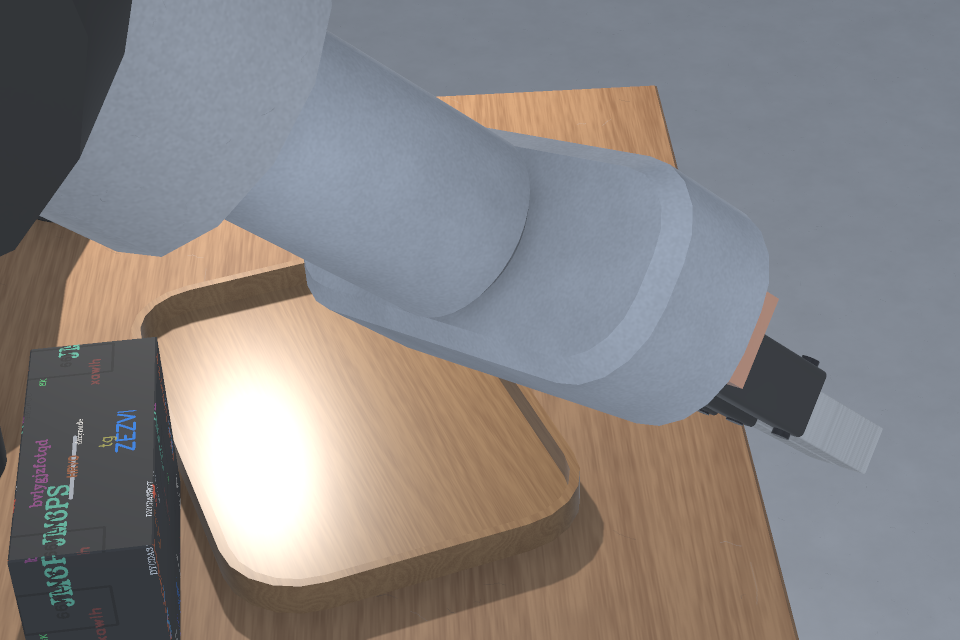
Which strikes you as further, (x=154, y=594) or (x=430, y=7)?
(x=430, y=7)

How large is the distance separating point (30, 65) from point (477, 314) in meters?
0.141

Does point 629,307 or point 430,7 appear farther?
point 430,7

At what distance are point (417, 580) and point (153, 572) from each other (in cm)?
15.7

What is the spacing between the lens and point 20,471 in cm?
88.3

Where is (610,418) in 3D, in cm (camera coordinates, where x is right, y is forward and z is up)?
(7.3, 105.9, -5.5)

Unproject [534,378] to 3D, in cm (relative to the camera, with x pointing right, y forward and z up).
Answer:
(1.1, 39.1, -1.2)

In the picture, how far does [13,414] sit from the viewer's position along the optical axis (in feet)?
3.541

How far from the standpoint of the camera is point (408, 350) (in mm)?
1112

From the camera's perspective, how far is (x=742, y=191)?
7.873 feet

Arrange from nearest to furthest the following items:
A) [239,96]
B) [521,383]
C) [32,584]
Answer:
[239,96]
[521,383]
[32,584]

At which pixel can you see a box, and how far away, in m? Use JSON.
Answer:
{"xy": [97, 497], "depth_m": 0.866}

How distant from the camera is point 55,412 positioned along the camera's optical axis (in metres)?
0.919

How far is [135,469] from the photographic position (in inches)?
34.71

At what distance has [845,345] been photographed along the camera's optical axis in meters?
2.127

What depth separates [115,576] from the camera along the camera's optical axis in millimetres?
846

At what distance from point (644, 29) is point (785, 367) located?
2375mm

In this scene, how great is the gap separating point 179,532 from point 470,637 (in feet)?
0.554
